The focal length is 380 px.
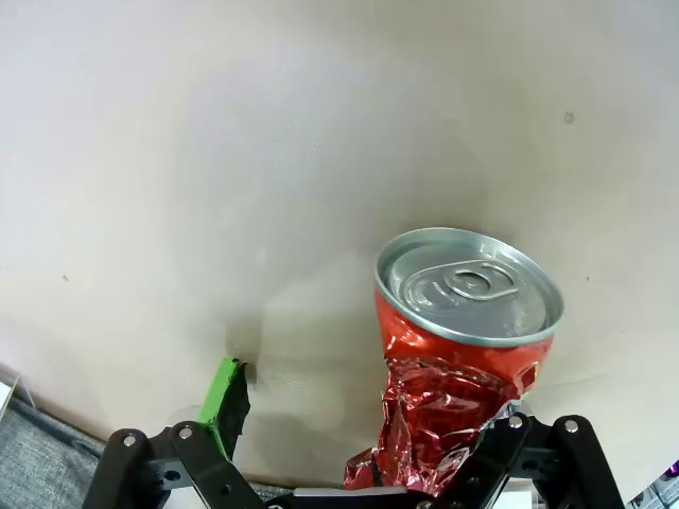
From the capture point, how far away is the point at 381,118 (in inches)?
4.04

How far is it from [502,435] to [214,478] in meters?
0.082

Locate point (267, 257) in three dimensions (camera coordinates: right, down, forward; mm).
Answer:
(-24, -2, 126)

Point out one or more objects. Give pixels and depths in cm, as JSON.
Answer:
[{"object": "red can", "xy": [456, 361], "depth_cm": 10.2}]

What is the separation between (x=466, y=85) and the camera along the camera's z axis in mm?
96

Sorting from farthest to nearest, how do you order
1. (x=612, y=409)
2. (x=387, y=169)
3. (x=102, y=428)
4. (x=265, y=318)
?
1. (x=102, y=428)
2. (x=612, y=409)
3. (x=265, y=318)
4. (x=387, y=169)

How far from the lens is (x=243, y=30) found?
0.298 ft

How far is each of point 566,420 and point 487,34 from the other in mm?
116

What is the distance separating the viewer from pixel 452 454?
10.8 cm

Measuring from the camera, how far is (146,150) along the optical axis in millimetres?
109

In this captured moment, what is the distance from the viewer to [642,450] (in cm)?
19.3

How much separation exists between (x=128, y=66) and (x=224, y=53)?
1.29 inches

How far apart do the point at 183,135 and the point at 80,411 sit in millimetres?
191

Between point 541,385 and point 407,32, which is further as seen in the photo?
point 541,385

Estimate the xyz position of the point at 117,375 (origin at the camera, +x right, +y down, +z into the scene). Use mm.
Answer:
(-111, 57, 164)

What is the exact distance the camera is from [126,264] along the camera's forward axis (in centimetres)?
13.1

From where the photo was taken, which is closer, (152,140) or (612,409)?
(152,140)

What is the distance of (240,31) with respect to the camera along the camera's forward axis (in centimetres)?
9.1
